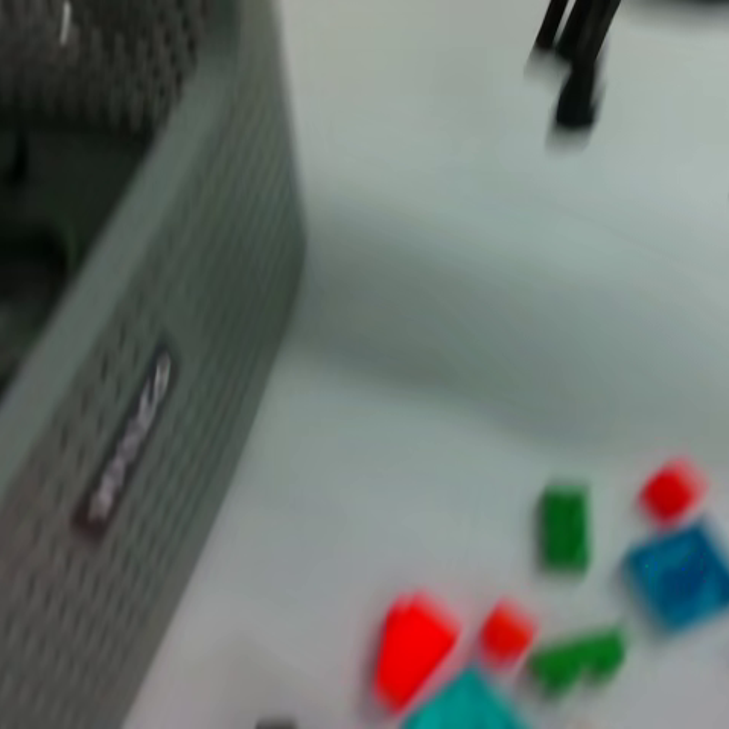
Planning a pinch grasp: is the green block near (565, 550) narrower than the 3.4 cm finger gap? yes
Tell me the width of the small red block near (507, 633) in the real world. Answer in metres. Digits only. 0.015
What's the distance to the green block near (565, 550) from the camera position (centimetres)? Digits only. 32.1
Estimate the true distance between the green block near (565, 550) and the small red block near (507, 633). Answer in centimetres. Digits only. 3.7
